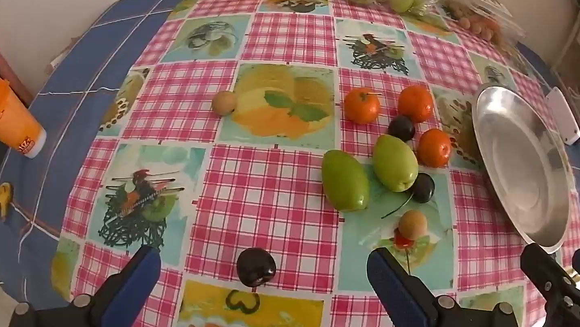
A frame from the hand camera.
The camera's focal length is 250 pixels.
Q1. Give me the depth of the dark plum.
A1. 169 mm

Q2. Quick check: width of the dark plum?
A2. 29 mm

